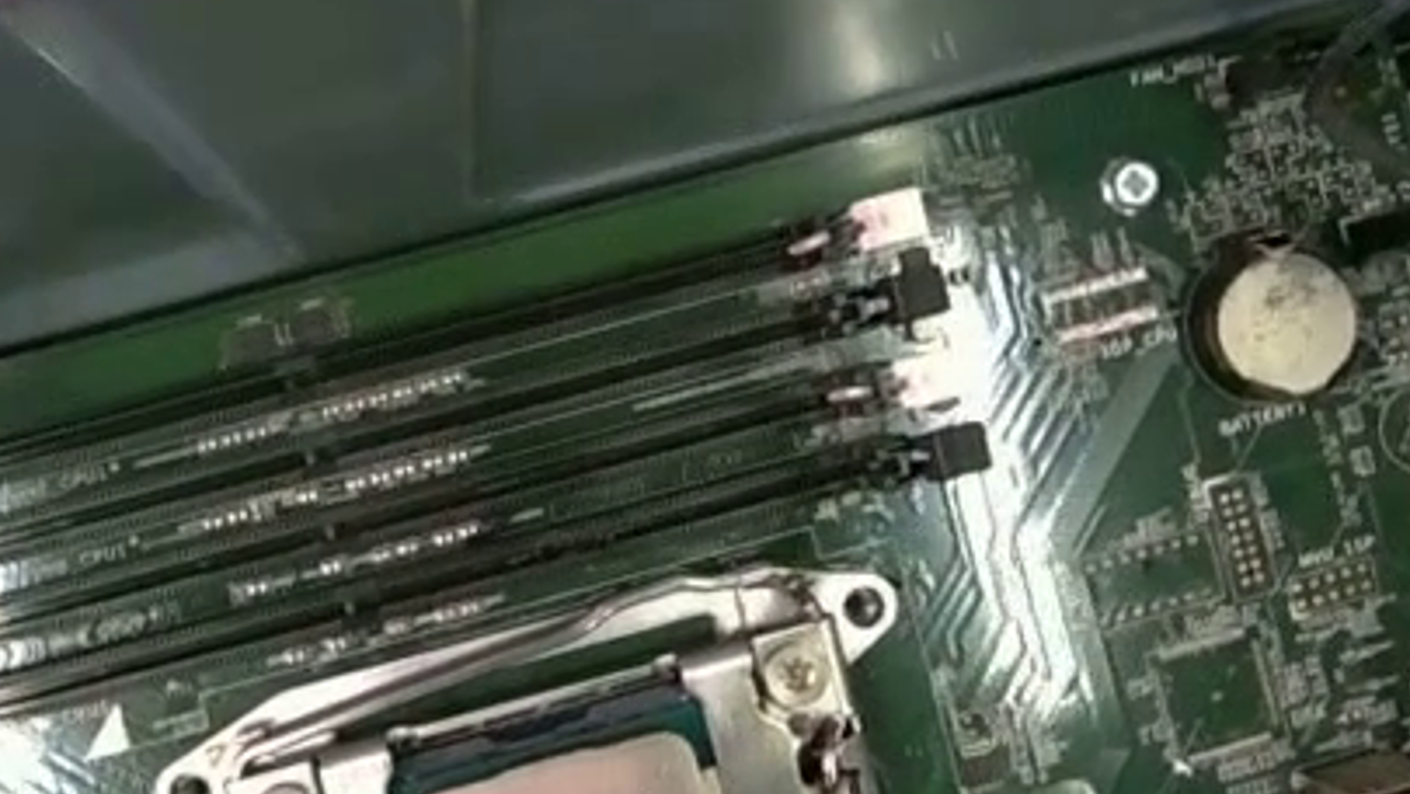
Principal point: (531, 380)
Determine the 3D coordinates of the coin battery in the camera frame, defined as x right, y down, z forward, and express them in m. (0.100, -0.009, 0.187)
